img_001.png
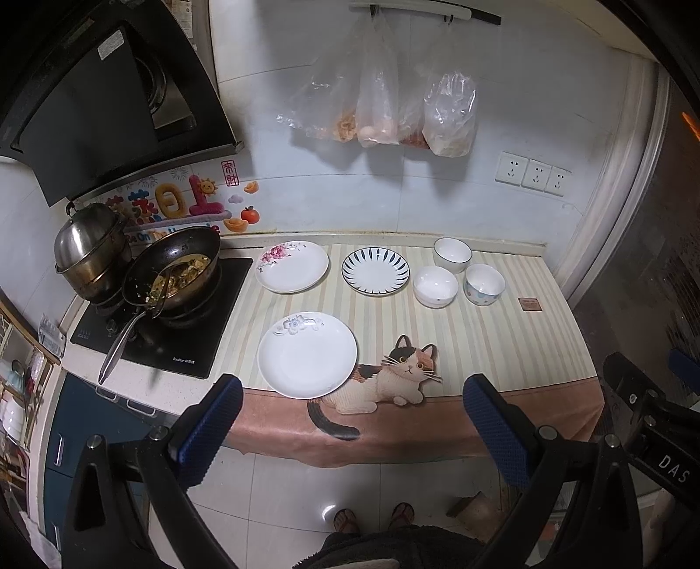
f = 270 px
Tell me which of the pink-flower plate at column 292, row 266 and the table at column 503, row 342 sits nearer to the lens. the table
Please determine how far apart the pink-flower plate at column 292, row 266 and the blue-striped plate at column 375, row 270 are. 24.4 cm
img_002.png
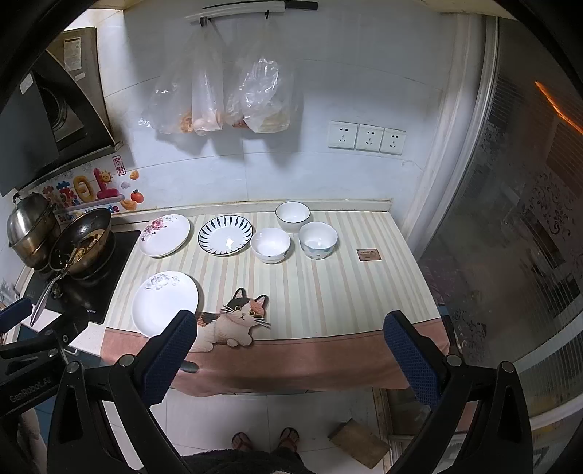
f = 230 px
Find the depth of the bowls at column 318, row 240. 73.4 cm
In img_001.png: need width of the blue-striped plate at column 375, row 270 19.3 cm
